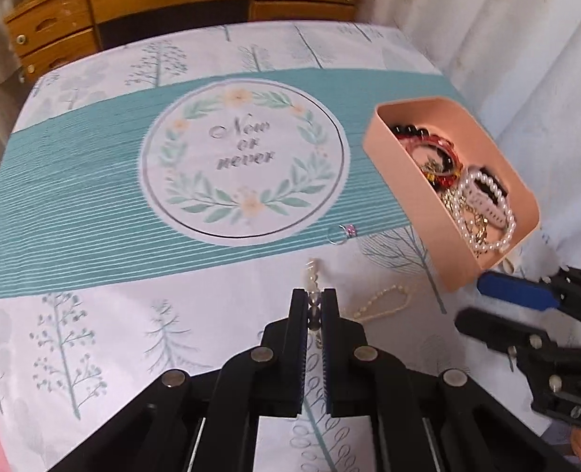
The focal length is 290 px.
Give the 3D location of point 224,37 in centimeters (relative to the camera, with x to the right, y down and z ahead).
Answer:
(-10.4, -28.8, 34.6)

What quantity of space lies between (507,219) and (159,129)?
361mm

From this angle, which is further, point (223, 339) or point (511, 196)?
point (511, 196)

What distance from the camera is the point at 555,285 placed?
12.5 cm

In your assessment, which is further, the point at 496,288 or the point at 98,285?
the point at 98,285

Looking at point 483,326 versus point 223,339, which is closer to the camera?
point 483,326

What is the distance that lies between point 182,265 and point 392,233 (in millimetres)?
176

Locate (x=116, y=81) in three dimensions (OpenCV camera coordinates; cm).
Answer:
(-23.6, -19.7, 29.3)

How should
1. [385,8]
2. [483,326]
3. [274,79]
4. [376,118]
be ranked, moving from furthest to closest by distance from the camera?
[385,8] > [274,79] > [376,118] > [483,326]

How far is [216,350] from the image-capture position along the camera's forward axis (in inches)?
7.50

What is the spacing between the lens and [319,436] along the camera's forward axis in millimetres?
171

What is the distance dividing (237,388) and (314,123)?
0.892ft

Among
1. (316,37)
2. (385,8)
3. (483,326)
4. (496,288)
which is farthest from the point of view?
(385,8)

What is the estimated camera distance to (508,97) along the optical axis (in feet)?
1.219

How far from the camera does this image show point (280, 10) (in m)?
0.694

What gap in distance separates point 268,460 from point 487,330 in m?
0.167

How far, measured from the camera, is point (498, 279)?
0.150 metres

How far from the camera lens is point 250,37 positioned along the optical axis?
35.0cm

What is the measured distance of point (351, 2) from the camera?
692mm

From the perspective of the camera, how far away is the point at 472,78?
433mm

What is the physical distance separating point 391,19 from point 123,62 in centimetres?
69.7

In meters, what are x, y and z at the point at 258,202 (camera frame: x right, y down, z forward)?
(-0.027, -0.028, 0.241)

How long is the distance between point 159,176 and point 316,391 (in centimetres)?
22.0
